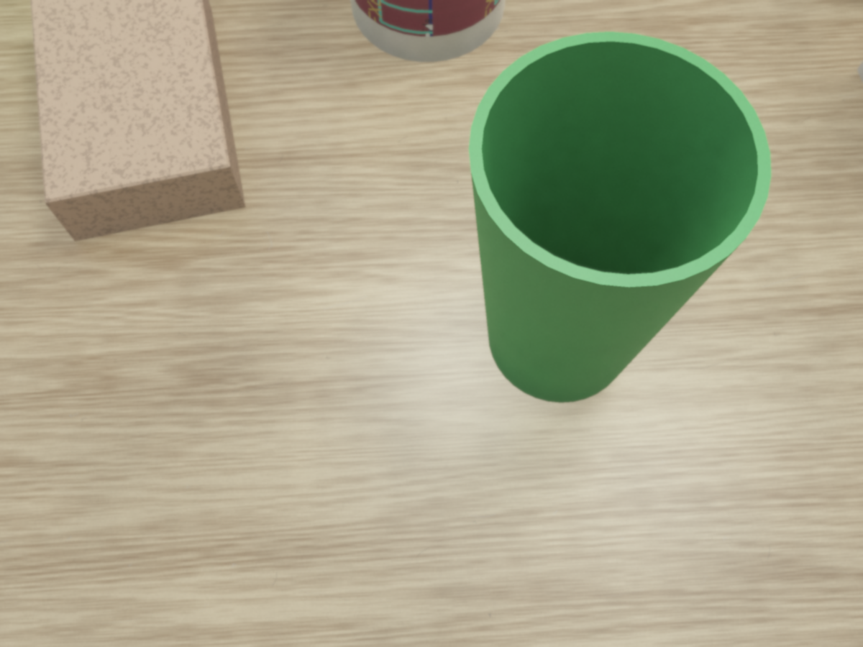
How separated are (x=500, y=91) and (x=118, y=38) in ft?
0.588

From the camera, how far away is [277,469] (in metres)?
0.294

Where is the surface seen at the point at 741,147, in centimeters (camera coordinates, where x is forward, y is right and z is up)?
(21.5, 7.4, 4.2)

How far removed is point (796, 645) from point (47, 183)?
282 millimetres

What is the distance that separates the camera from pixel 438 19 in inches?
13.22

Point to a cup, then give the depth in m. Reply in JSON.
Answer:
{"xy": [605, 199], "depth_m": 0.274}

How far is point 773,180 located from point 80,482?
267mm

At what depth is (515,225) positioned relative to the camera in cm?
27.6

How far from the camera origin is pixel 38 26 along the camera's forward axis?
330mm

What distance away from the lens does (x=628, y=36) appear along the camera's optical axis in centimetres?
22.1

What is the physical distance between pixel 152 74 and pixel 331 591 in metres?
0.190

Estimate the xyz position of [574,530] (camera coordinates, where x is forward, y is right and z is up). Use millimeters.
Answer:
(286, 46, -66)

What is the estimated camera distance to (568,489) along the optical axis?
0.291m

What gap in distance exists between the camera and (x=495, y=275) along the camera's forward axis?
0.757 feet

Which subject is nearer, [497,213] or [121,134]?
[497,213]

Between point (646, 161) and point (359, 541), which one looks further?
point (359, 541)

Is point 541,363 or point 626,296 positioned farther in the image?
point 541,363

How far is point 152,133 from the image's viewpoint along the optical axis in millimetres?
311
